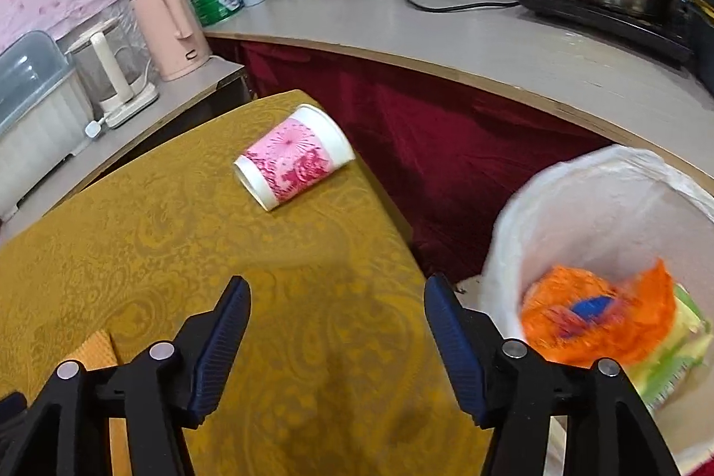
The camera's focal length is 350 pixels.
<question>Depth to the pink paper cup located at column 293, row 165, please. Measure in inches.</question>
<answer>10.8 in.</answer>
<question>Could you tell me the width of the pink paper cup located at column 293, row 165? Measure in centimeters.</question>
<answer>6.1 cm.</answer>
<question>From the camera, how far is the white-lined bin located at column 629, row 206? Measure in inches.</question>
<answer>9.0 in.</answer>
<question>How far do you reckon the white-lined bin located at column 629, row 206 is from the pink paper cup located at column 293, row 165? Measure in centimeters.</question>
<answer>30.6 cm.</answer>
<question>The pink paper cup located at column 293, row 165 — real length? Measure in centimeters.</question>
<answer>9.1 cm.</answer>
